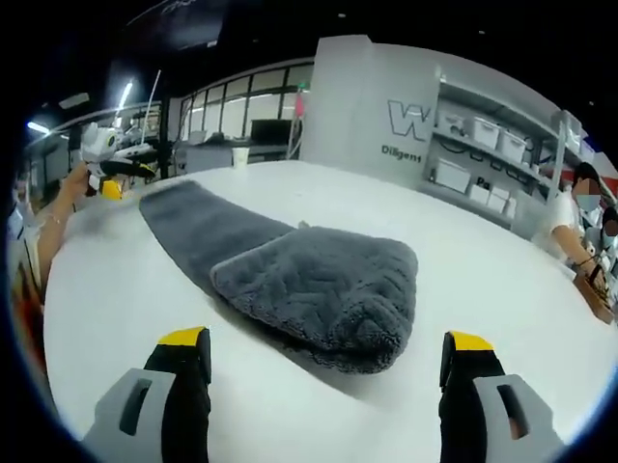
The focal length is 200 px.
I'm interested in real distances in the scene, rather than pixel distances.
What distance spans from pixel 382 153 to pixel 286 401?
107.82 inches

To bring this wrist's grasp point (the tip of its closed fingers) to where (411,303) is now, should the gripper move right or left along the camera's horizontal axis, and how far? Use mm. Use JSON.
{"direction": "right", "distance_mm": 60}

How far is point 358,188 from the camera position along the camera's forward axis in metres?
0.69

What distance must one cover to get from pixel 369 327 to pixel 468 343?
61 mm

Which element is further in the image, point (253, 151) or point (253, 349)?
point (253, 151)

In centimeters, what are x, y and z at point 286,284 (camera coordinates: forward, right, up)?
(16.6, -2.8, -3.6)

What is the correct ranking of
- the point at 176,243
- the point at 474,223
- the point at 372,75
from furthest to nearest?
the point at 372,75 → the point at 474,223 → the point at 176,243

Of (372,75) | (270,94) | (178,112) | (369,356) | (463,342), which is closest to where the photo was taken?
(463,342)

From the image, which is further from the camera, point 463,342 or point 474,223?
point 474,223

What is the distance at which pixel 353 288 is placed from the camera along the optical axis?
0.549 feet

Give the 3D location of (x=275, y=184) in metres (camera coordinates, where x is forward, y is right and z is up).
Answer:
(0.584, -0.134, 0.168)

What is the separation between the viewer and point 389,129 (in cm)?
223.3

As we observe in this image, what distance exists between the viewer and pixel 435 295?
23.2 cm

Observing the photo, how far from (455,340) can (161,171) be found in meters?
0.89

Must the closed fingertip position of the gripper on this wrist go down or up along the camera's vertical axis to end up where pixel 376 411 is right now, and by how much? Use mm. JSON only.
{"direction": "down", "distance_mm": 67}

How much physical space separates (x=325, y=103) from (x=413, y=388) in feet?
9.70

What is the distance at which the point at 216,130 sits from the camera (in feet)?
13.79

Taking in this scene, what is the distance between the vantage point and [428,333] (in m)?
0.18

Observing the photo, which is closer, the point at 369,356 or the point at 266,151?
the point at 369,356

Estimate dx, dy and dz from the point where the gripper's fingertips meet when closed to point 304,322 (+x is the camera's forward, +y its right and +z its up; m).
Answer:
(0.009, -0.023, -0.002)

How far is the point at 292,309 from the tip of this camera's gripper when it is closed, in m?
0.04

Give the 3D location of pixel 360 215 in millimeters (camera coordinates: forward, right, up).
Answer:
(446, 88, 57)

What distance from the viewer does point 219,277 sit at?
6.35 inches

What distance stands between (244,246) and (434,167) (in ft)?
7.63

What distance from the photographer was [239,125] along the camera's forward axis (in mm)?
3847

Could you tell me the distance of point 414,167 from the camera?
2273 millimetres

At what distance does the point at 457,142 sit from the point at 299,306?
2.69 metres
